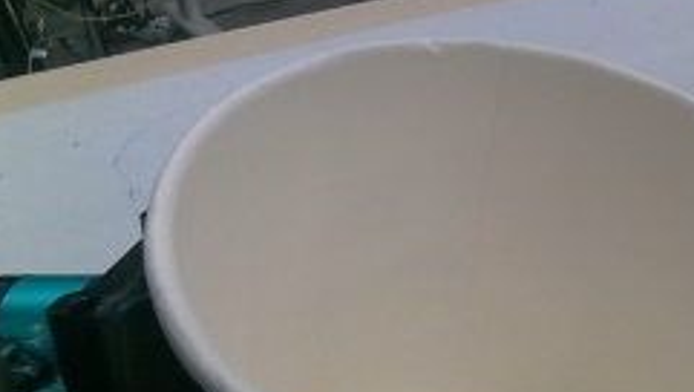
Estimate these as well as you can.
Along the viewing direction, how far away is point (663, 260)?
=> Looks like 3.4 inches.
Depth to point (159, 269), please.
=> Depth: 2.6 inches.
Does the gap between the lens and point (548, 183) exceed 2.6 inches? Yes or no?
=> yes
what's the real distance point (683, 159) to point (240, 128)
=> Roughly 2.4 inches in a straight line.
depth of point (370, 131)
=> It's roughly 3.9 inches from the lens.
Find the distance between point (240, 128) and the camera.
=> I'd say 3.4 inches.
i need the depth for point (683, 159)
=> Depth: 3.3 inches.
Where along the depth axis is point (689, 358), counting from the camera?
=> 3.1 inches, roughly.
